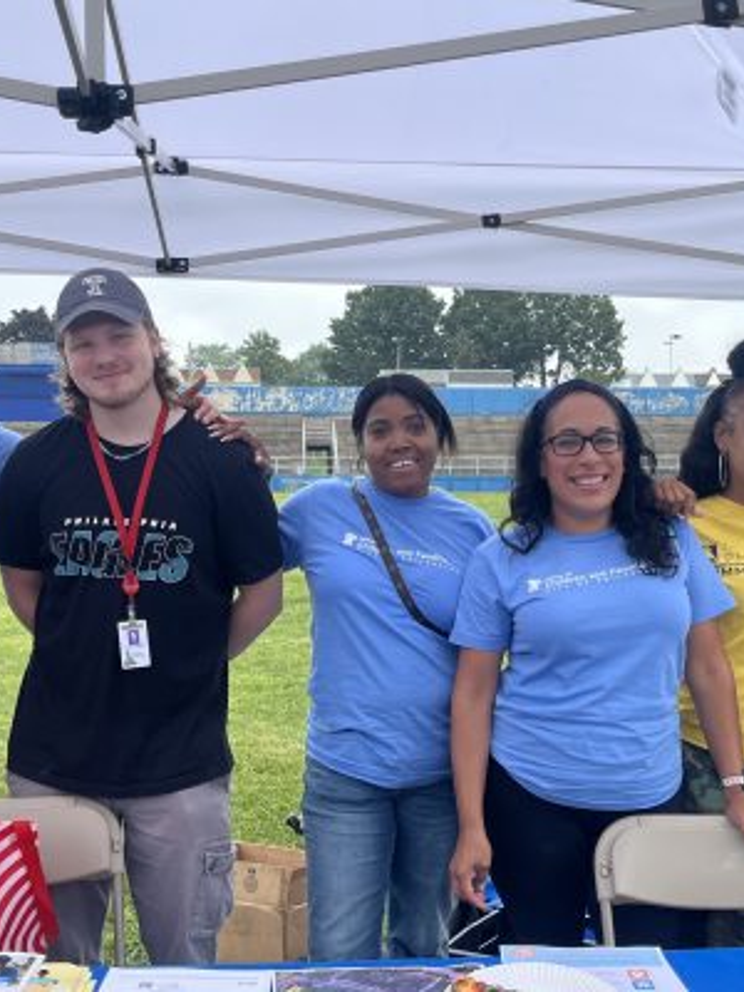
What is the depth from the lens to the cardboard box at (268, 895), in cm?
304.3
